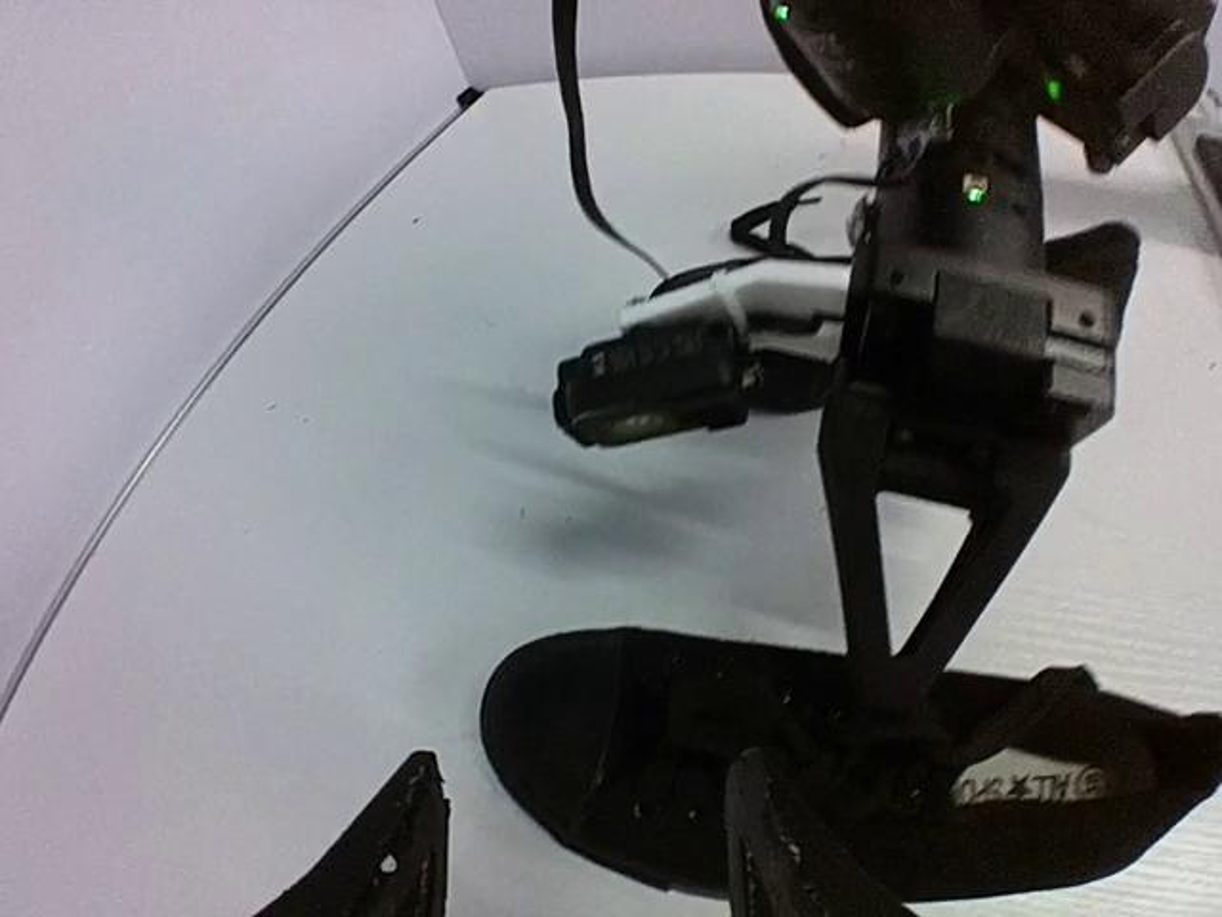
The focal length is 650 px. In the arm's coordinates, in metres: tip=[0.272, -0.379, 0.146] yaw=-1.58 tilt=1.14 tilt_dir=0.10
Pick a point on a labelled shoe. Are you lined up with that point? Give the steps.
Labelled shoe: at (1033, 784)
Spot straight below the gripper: (684, 830)
Offset right in the image ≈ 0.117 m
Offset up in the image ≈ -0.004 m
Image right, in the arm's axes = (cos(yaw), sin(yaw)) = (cos(-1.58), sin(-1.58)) = (-0.009, -1.000)
Image up, in the arm's axes = (-sin(yaw), cos(yaw)) = (1.000, -0.009)
Move = offset right · image right + offset up · image up = 0.117 · (-0.009, -1.000) + (-0.004) · (1.000, -0.009) = (-0.005, -0.117) m
Goal = tip + move = (0.272, -0.379) + (-0.005, -0.117) = (0.267, -0.496) m
Length of the move = √((-0.005)² + (-0.117)²) = 0.117 m
Lined up (within 0.02 m)? 0.117 ≥ 0.02, so no
